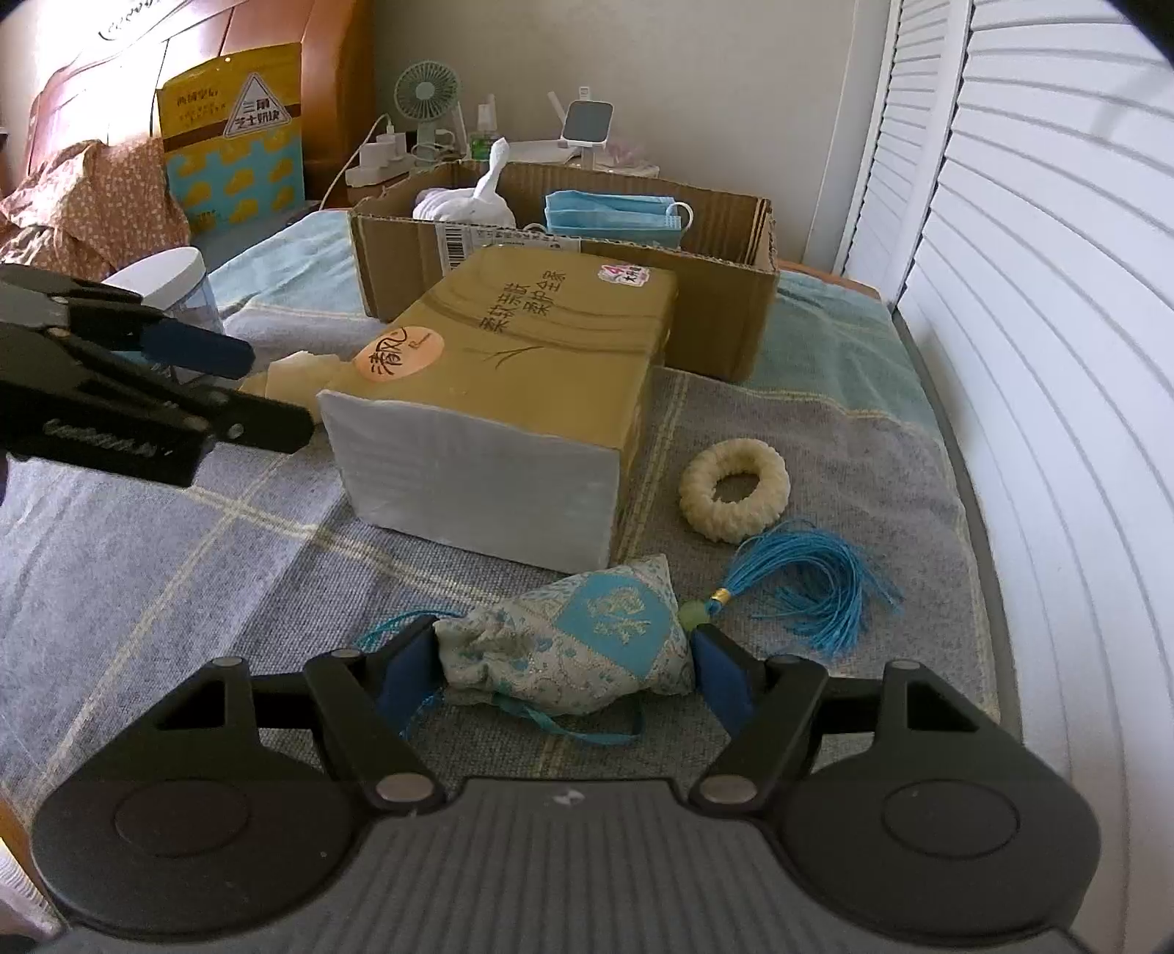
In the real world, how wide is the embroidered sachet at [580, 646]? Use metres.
0.034 m.
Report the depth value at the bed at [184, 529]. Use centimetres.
18.8 cm.
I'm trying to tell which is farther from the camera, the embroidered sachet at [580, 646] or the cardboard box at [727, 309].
The cardboard box.
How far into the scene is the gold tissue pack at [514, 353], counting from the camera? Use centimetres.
16.5 cm.
